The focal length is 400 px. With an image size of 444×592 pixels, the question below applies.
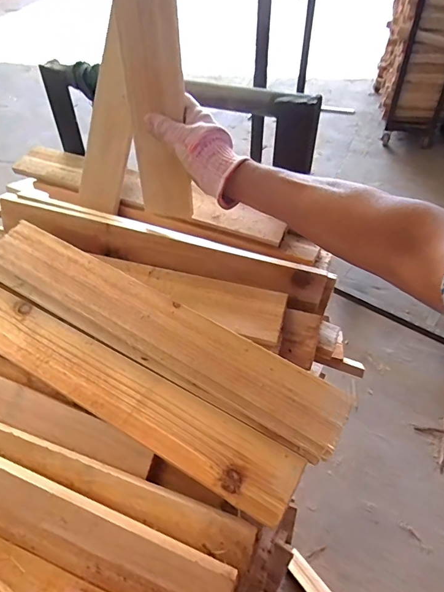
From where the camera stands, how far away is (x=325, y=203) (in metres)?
0.404

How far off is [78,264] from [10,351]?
0.449ft

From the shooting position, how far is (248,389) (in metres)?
0.435

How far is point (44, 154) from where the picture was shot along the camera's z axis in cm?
72.1

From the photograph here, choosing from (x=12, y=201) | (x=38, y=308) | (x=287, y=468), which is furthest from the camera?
(x=12, y=201)

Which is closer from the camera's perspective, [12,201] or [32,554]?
[32,554]

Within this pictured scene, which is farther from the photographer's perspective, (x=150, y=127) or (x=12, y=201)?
(x=12, y=201)

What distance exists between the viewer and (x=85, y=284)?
0.511 meters

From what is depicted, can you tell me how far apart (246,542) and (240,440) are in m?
0.092

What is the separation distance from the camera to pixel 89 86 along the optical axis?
2.050 feet

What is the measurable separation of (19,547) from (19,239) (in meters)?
0.376

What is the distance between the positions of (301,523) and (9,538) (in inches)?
57.12

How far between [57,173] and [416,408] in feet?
6.069

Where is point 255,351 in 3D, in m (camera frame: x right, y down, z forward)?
(0.038, 0.062, 0.457)

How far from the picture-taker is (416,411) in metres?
1.893

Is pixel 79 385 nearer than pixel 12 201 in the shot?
Yes

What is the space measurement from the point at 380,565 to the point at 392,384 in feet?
2.540

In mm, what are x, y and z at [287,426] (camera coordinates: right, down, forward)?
(67, 134, 419)

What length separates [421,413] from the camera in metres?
1.881

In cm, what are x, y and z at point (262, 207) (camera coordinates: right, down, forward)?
(4.7, -10.4, 46.8)

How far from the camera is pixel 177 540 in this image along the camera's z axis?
0.399 metres

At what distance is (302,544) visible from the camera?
1.562 metres

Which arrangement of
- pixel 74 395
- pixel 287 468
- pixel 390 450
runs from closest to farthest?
pixel 287 468, pixel 74 395, pixel 390 450
